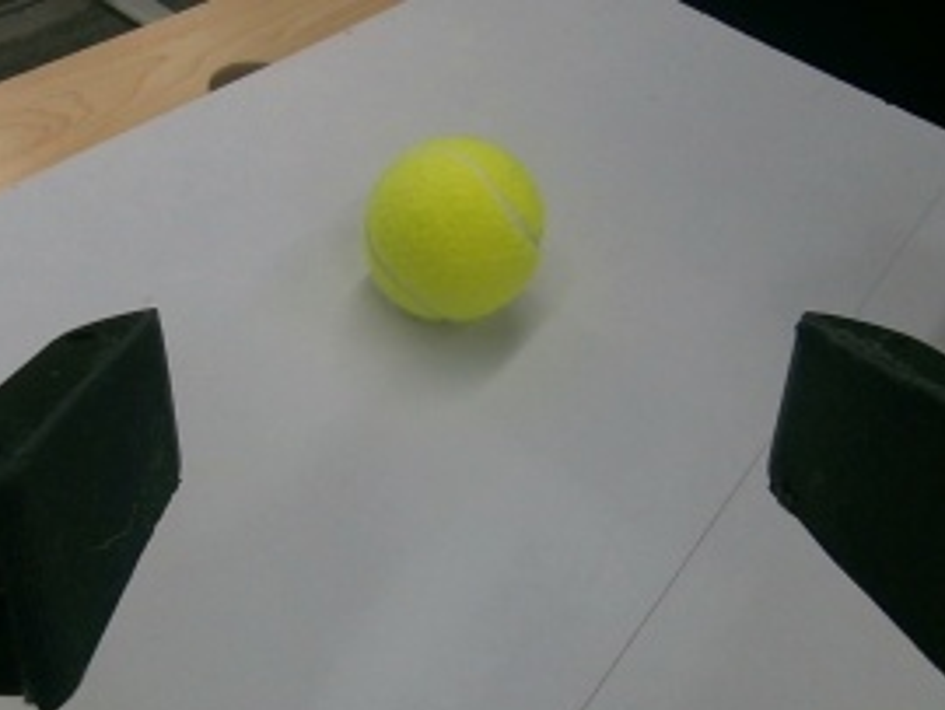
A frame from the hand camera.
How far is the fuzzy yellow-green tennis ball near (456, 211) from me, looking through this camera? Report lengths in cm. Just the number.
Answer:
25.2
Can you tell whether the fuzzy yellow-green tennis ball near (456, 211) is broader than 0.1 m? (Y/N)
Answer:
N
